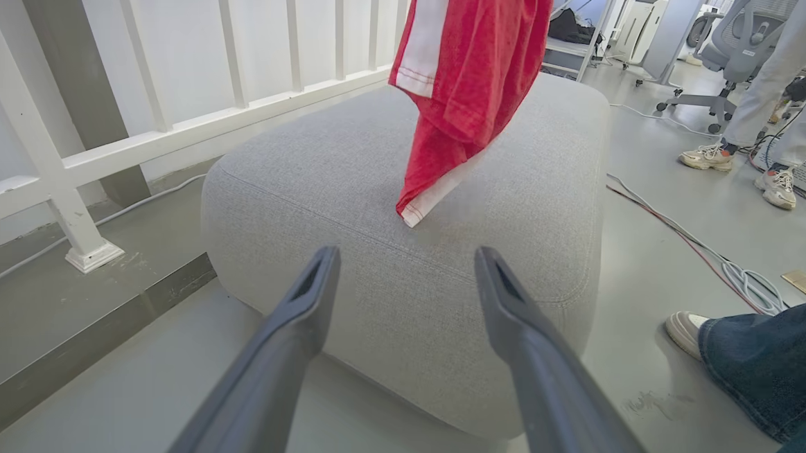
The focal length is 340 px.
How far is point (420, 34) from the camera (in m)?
0.280
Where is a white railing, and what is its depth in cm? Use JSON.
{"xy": [55, 172], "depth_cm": 51.0}
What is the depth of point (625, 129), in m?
1.987
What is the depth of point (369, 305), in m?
0.388
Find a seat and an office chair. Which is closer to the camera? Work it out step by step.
Seat: at (341, 172), depth ~ 43.7 cm
Office chair: at (735, 48), depth ~ 178.5 cm
Depths: 43.7 < 178.5
Closer to the camera: seat
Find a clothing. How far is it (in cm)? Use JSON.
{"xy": [472, 83], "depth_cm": 26.1}
